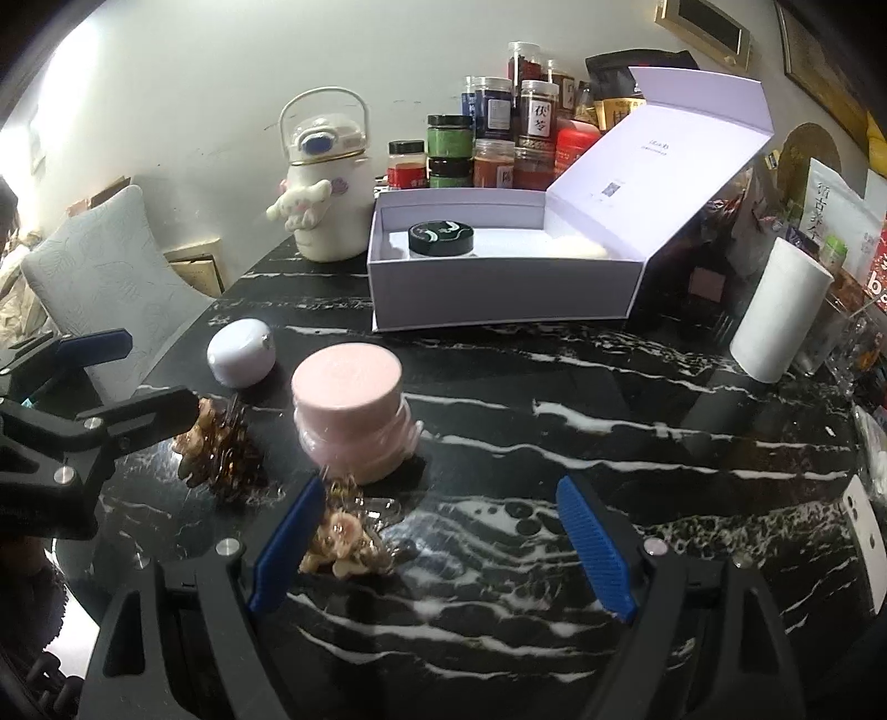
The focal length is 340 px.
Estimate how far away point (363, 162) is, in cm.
27.9
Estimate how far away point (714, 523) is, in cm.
13.7
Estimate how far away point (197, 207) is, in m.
0.677
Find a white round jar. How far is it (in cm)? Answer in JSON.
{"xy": [241, 358], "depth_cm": 19.4}
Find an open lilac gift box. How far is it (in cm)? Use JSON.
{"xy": [499, 294], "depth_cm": 24.6}
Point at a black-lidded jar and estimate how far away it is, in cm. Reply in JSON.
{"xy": [442, 238], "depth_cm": 30.5}
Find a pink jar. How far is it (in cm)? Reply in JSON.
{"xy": [350, 407], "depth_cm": 13.1}
